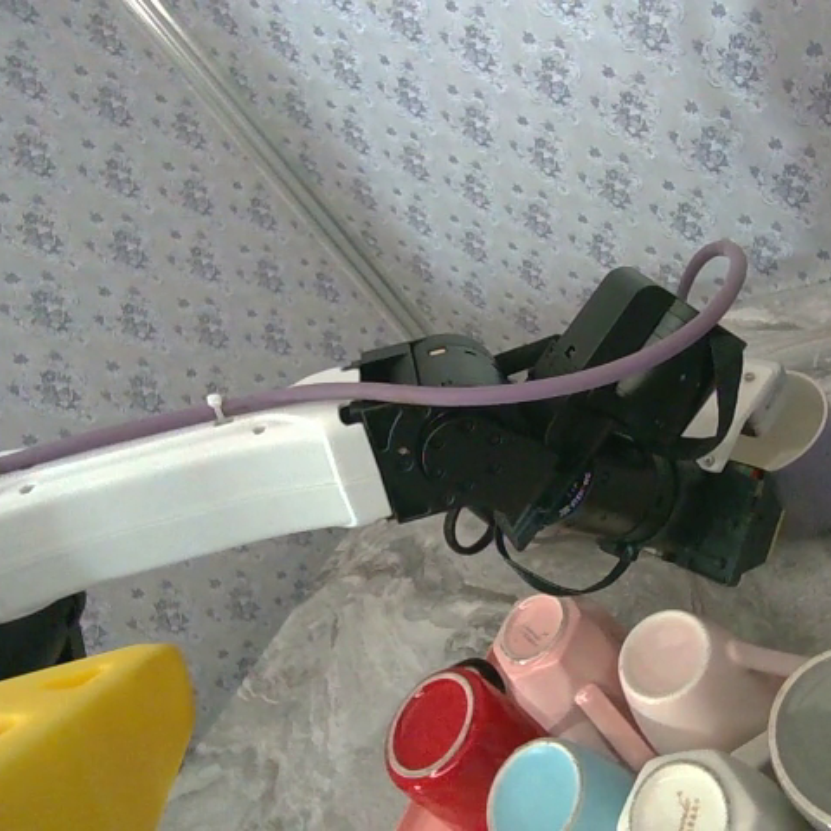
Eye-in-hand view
Seen from the wrist camera, is moving the red mug at (454,731) toward the white mug at (700,688) a move to the right or to the left?
Answer:
right
Hey, if I nudge the gripper 50 cm forward, are the fingertips going to end up past the red mug at (454,731)? (Y/N)
Answer:
Y
Which vertical direction in the image leads the gripper toward the red mug at (454,731)?
Answer:
down
